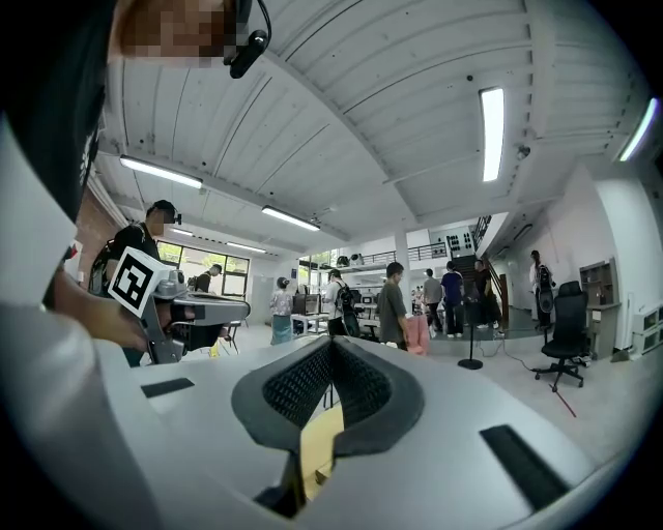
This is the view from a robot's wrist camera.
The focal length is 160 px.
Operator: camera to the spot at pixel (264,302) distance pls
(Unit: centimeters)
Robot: roughly 577 cm
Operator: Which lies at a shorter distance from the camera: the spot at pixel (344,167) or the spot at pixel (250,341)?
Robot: the spot at pixel (344,167)
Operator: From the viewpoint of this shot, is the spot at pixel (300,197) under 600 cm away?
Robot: yes
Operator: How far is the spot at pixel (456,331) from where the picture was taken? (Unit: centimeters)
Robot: roughly 258 cm
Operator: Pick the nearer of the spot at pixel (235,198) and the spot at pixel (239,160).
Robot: the spot at pixel (239,160)
